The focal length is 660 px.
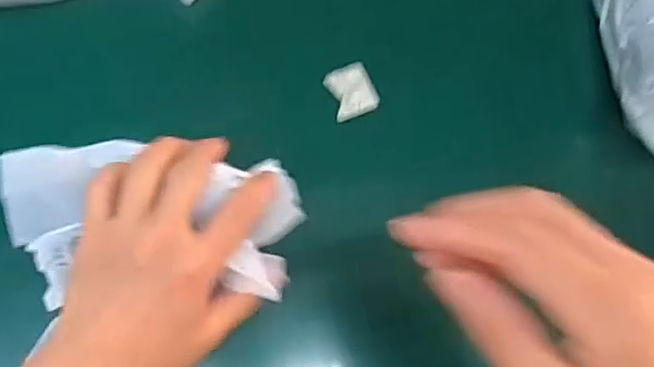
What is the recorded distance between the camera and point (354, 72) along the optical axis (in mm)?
414

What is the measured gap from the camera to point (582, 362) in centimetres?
23.3

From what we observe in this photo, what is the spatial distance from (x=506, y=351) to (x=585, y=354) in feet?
0.086

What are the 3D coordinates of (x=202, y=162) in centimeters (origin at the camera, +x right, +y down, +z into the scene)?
(-6.9, -1.2, 34.8)

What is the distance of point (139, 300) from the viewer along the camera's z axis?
0.311m

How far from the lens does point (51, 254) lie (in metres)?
0.337

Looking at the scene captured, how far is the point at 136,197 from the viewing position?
0.326 meters

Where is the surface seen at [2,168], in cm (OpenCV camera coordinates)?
(-18.0, -0.8, 34.1)

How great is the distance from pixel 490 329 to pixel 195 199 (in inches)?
6.33

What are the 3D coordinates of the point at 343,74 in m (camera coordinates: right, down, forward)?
(0.008, -0.069, 0.411)

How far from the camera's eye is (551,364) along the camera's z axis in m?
0.239

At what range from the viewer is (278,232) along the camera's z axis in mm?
363

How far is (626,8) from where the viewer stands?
420mm

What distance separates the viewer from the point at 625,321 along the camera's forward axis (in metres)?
0.228

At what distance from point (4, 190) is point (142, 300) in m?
0.105
